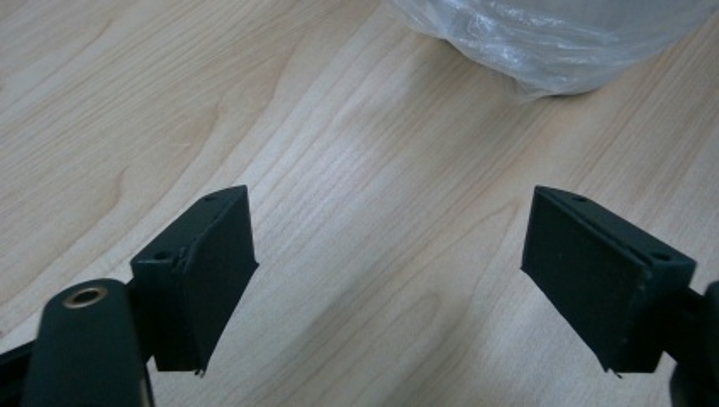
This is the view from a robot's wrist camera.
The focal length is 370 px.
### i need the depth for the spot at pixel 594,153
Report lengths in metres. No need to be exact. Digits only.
0.15

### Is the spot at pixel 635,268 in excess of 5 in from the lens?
no

